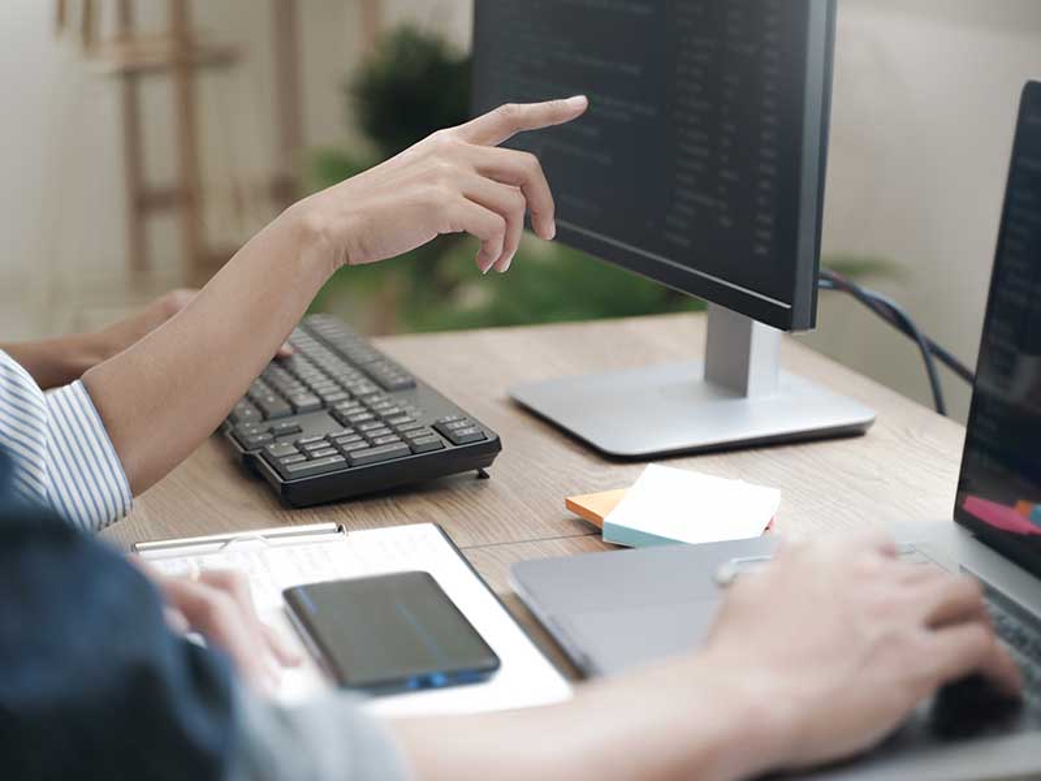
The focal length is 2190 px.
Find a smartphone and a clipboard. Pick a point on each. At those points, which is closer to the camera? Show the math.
Smartphone: at (389, 634), depth ≈ 108.6 cm
Clipboard: at (374, 559), depth ≈ 120.2 cm
Comparison: 108.6 < 120.2
Answer: smartphone
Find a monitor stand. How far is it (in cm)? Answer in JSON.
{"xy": [699, 398], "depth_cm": 152.8}
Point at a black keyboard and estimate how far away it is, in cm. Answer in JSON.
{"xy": [349, 422], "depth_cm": 140.3}
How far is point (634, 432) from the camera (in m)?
1.454
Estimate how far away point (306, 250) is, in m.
1.312
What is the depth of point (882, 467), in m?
1.417
